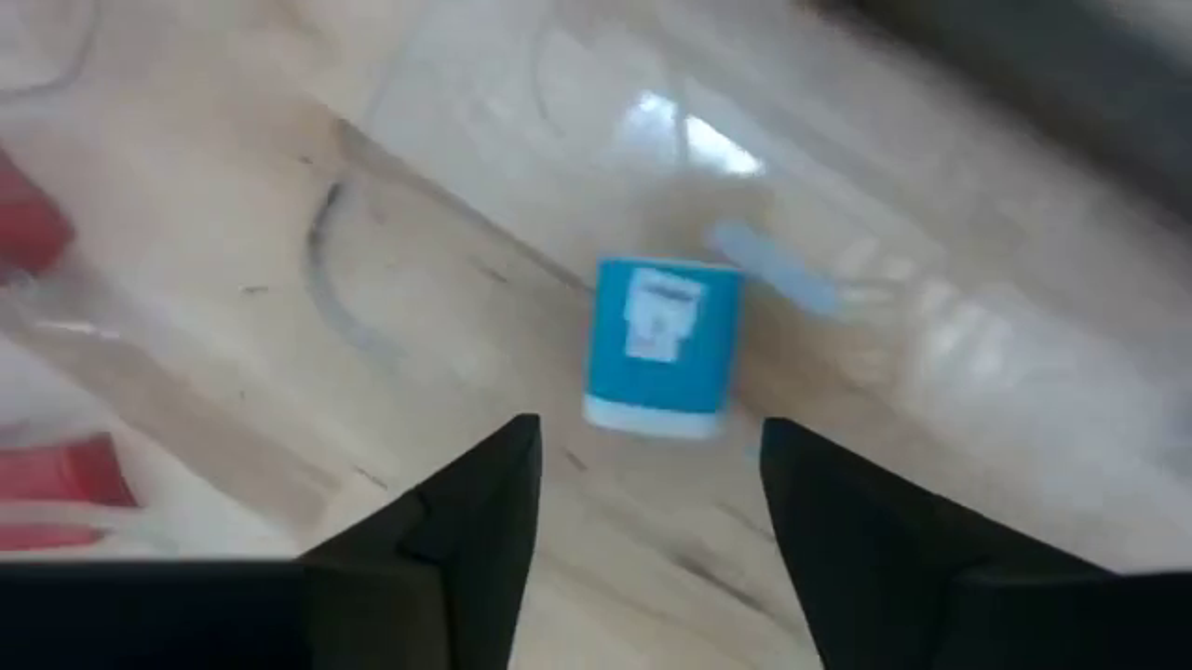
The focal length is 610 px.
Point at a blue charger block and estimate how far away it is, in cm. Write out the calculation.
Pixel: (663, 324)
Edges: (651, 435), (672, 261)
Apparent size = √((672 - 651)² + (435 - 261)²) = 175 px
Physical size ≈ 4.0 cm
Distance = focal length × physical size / apparent size = 610 × 4.0 / 175 = 13.9 cm
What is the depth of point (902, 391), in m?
0.162
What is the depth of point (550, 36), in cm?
16.1
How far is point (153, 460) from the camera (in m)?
0.212
